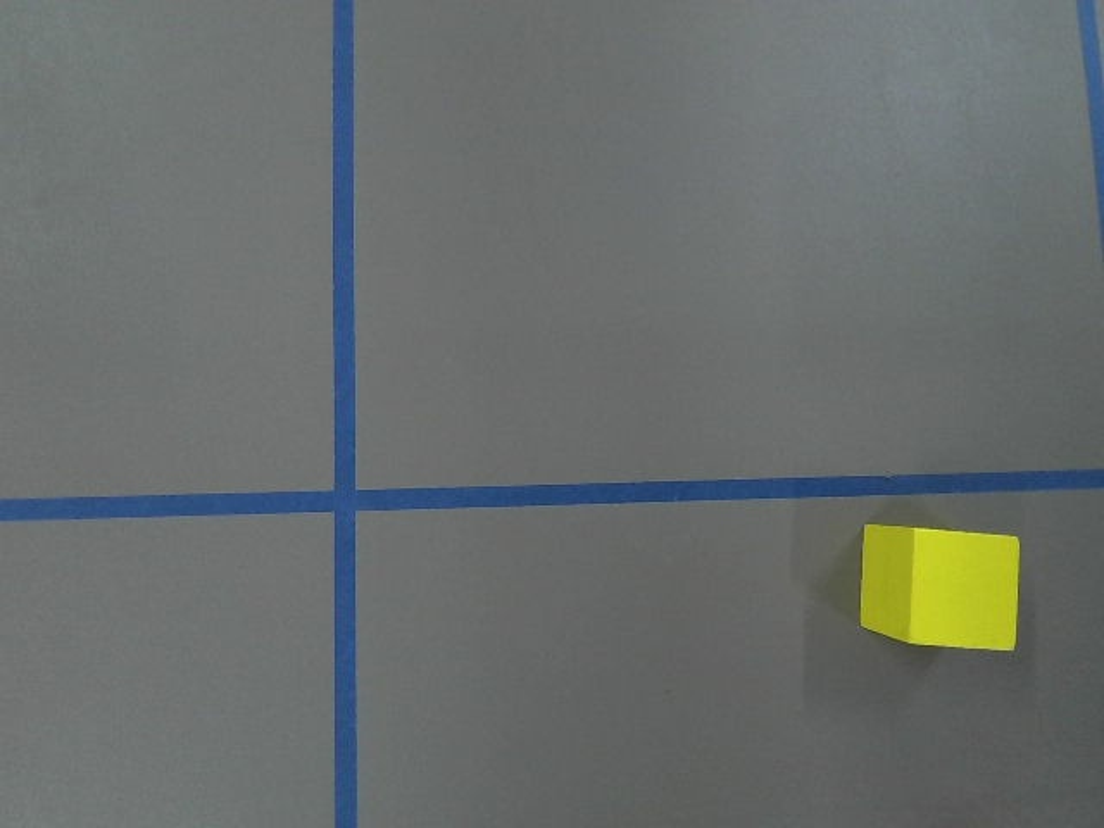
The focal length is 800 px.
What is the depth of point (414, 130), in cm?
39.8
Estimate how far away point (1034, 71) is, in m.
0.43
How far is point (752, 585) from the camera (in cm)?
39.5
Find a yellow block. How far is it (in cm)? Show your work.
Location: (940, 587)
Endpoints: (935, 643), (943, 530)
Size in the image = √((943 - 935)² + (643 - 530)²) = 113 px
True size ≈ 5.0 cm
Distance from the camera = focal length · true size / size in the image = 800 · 5.0 / 113 = 35.4 cm
